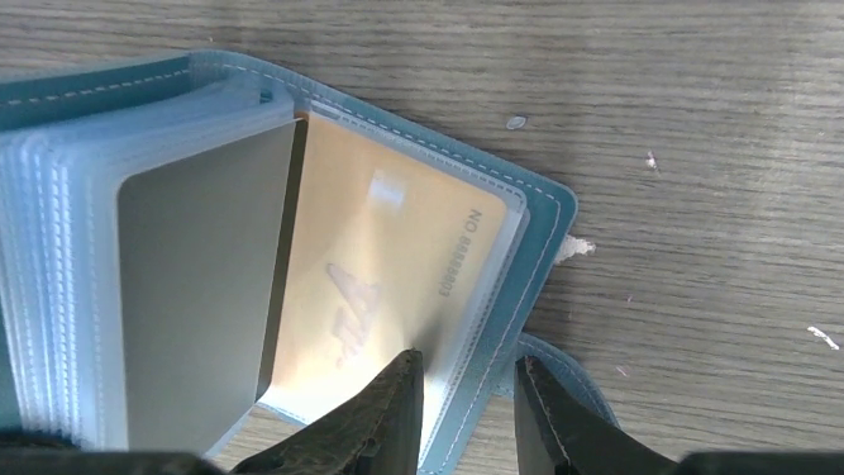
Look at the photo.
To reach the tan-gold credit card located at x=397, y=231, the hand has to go left.
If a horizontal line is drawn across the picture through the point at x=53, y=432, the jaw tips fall above it.
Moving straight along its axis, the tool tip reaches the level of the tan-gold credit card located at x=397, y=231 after 2cm.
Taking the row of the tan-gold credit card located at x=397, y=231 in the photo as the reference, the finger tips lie below it.
